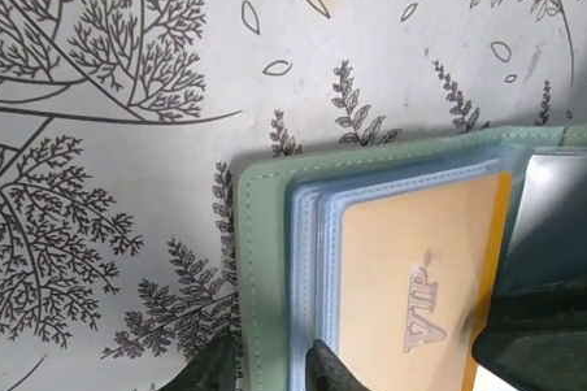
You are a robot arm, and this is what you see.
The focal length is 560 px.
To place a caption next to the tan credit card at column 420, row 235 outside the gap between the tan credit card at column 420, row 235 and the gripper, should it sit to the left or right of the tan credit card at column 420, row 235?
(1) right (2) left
(1) right
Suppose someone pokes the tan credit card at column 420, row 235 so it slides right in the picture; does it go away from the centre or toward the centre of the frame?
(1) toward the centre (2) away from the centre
(2) away from the centre
